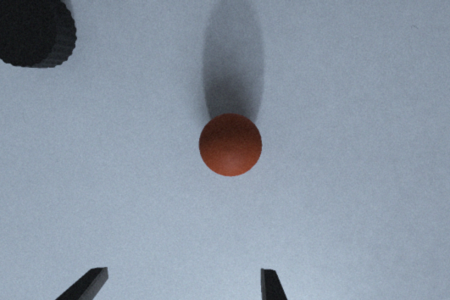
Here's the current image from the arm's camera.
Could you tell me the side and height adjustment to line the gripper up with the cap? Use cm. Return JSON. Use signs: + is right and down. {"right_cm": -10.8, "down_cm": -11.8}
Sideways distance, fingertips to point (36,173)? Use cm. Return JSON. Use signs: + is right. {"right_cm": -13.8}
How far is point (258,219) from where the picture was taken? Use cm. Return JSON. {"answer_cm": 22.7}
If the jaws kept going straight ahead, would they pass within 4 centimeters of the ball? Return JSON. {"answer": false}
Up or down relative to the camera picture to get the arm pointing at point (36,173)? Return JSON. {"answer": "up"}
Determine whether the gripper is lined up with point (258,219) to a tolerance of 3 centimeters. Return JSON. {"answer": false}
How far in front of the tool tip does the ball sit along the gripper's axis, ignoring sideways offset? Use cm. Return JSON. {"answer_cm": 5.2}
